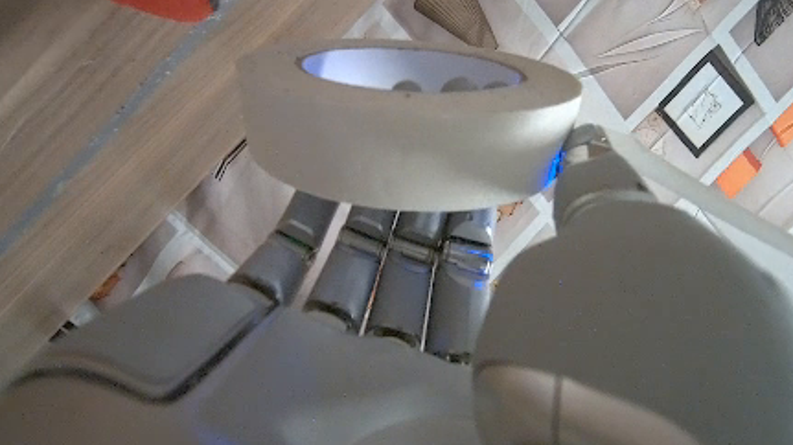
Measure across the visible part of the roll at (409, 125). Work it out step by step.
True size ≈ 8.8 cm
Endpoints: (243, 112), (564, 138)
Apparent size = √((564 − 243)² + (138 − 112)²) = 322 px
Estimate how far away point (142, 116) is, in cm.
30.3
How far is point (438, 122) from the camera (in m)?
0.092
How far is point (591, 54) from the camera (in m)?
0.559
